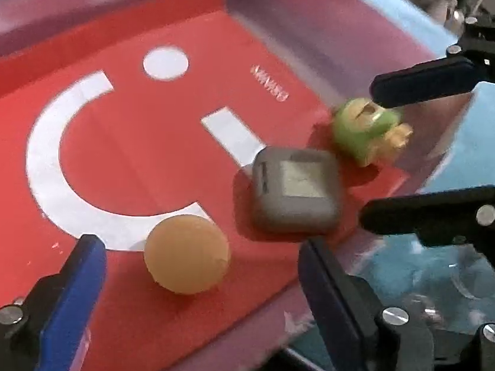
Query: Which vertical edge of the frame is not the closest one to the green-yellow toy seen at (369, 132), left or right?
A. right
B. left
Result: B
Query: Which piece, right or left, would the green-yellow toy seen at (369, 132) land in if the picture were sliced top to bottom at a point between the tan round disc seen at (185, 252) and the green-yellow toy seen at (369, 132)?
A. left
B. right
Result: B
